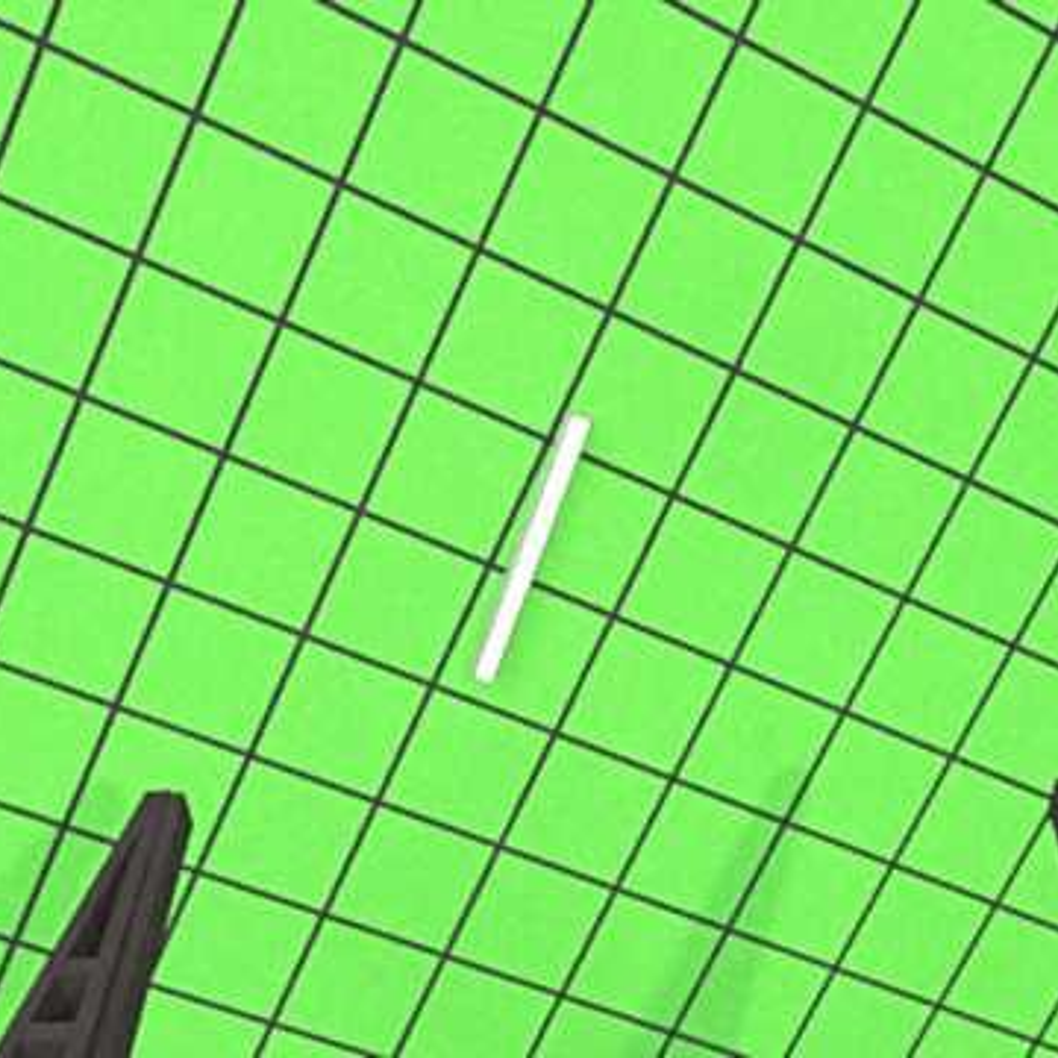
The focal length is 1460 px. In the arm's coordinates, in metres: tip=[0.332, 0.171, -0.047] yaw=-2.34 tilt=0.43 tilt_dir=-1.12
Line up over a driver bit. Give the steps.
Driver bit: pixel (530, 545)
Going straight down, the gripper lands at: (564, 653)
Gap right in the image ~ -0.005 m
Gap up in the image ~ 0.016 m
Image right, in the arm's axes = (cos(yaw), sin(yaw)) = (cos(-2.34), sin(-2.34)) = (-0.696, -0.718)
Image up, in the arm's axes = (-sin(yaw), cos(yaw)) = (0.718, -0.696)
Move = gap right * image right + gap up * image up = -0.005 * (-0.696, -0.718) + 0.016 * (0.718, -0.696) = (0.015, -0.008) m
Target = tip + move = (0.332, 0.171) + (0.015, -0.008) = (0.347, 0.163) m
Length of the move = sqrt(0.015**2 + (-0.008)**2) = 0.017 m
Lined up already (within 0.02 m)? 0.017 < 0.02, so yes
